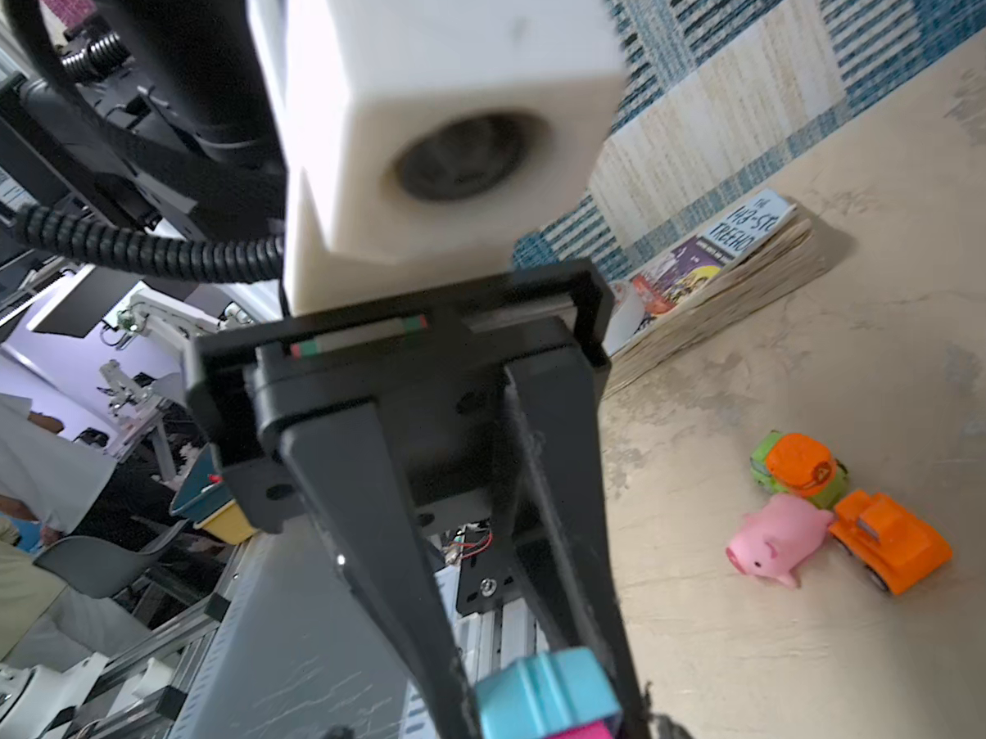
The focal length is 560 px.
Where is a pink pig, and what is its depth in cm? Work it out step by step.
Location: (778, 538)
Endpoints: (758, 576), (798, 497)
Span in the image = sqrt((798 - 758)^2 + (576 - 497)^2) = 89 px
True span ≈ 4.2 cm
Distance = focal length * true span / span in the image = 560 * 4.2 / 89 = 26.4 cm
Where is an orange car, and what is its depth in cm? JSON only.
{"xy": [898, 547], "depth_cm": 23.4}
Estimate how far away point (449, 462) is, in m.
0.146
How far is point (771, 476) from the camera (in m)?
0.304
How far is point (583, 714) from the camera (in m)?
0.098
